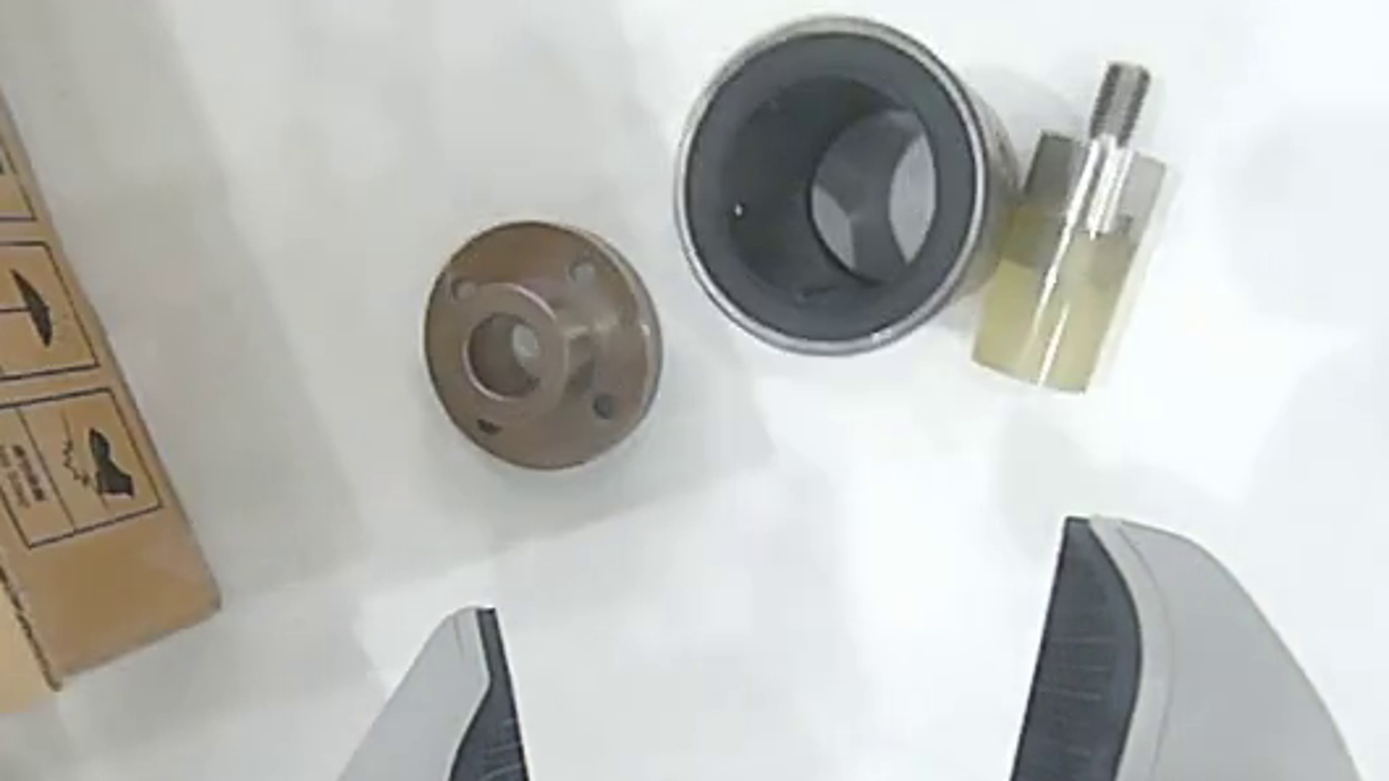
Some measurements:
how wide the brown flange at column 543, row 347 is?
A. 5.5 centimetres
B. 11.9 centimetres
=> A
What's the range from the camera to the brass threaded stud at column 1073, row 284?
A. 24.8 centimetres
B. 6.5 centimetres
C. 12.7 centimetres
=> A
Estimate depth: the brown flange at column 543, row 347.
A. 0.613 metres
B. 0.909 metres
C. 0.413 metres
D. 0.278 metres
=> D
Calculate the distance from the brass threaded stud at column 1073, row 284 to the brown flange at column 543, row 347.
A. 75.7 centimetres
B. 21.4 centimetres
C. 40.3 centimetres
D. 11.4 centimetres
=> D
